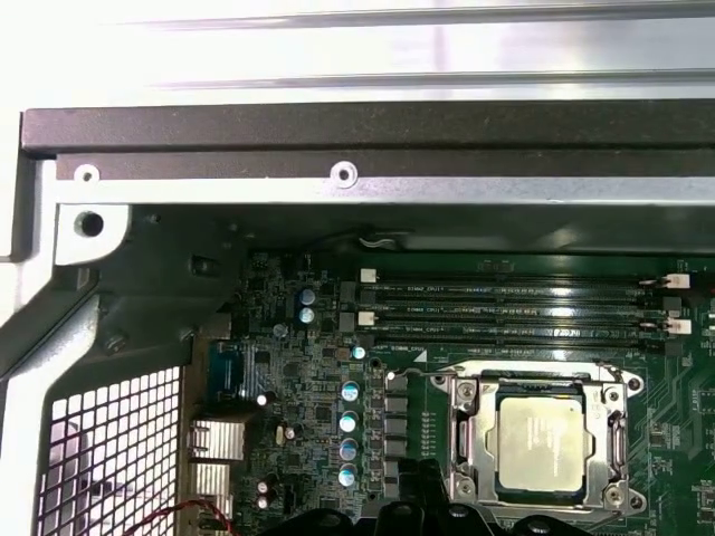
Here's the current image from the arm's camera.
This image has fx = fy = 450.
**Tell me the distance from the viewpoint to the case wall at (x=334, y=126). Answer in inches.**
3.2

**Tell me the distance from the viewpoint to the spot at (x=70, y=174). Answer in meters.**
0.085

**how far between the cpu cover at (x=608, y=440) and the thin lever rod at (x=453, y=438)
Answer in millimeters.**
72

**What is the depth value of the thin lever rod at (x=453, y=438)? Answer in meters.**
0.212

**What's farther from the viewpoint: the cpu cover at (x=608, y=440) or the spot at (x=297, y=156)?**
cpu cover at (x=608, y=440)

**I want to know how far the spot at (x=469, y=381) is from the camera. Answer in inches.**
8.4

